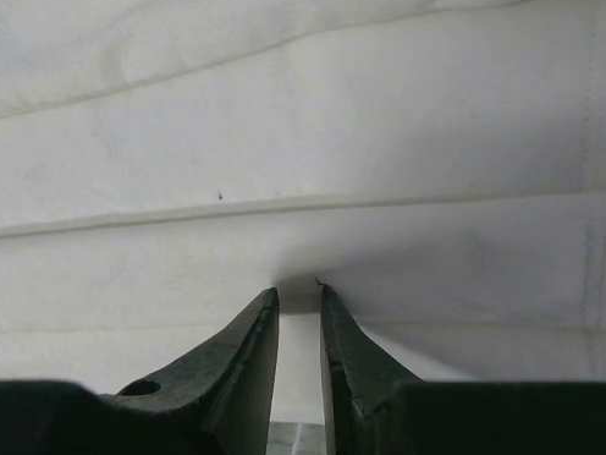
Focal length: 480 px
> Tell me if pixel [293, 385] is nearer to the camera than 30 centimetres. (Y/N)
Y.
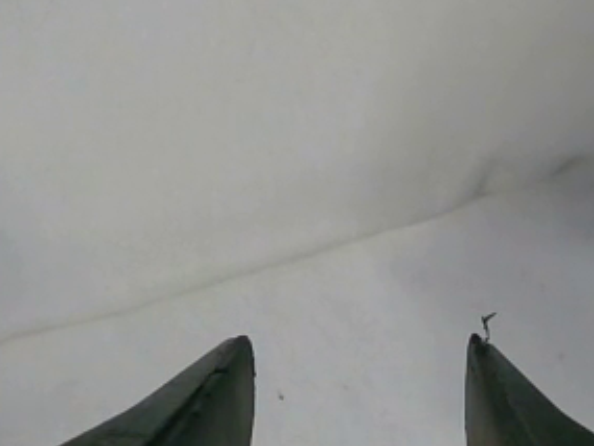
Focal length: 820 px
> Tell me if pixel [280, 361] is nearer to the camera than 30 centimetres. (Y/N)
Y.
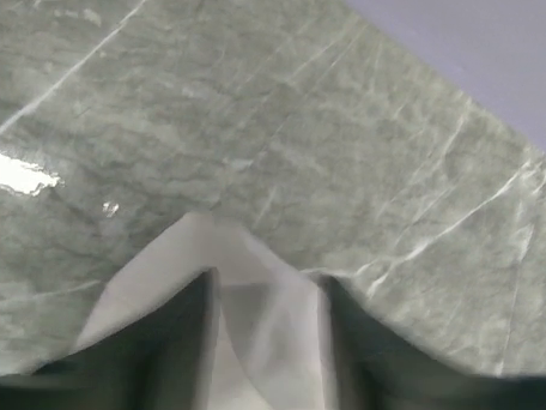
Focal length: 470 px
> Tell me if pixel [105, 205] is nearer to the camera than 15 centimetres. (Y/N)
N.
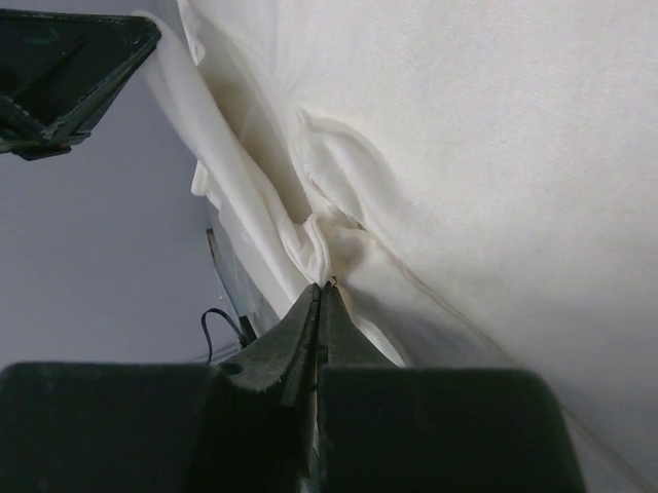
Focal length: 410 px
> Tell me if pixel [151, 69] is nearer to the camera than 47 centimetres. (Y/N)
Y.
